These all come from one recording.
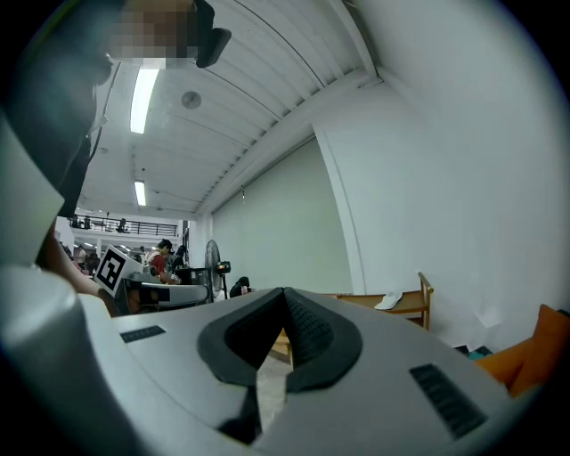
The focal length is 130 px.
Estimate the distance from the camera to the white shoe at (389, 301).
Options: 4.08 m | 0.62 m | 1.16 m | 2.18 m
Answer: 0.62 m
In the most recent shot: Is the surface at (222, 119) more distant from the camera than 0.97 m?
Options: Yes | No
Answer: Yes
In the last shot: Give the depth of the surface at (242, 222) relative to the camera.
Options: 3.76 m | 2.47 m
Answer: 2.47 m
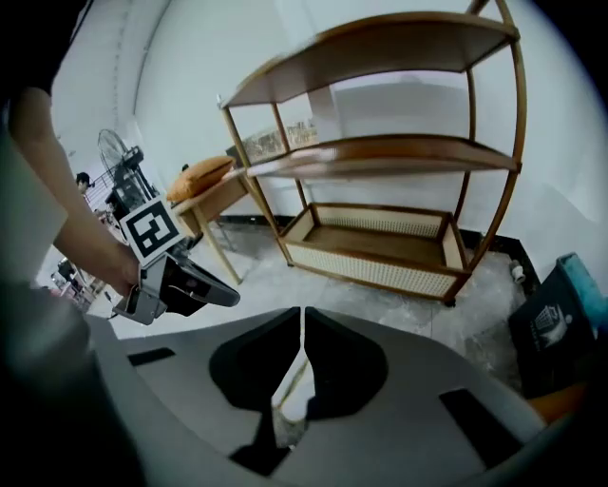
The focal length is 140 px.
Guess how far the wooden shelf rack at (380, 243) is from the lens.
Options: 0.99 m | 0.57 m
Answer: 0.57 m
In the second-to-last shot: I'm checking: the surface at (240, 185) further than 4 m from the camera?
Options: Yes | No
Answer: No
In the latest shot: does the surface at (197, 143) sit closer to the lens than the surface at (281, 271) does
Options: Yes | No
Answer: No
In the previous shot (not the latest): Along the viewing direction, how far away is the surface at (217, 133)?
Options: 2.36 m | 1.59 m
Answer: 1.59 m
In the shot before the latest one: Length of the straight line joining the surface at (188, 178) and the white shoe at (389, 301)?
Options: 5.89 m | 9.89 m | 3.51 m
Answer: 3.51 m
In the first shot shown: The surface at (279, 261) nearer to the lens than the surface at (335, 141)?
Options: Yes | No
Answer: No
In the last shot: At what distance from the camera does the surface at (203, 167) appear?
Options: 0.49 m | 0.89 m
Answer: 0.49 m
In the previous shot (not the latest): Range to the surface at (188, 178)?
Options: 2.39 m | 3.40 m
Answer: 2.39 m
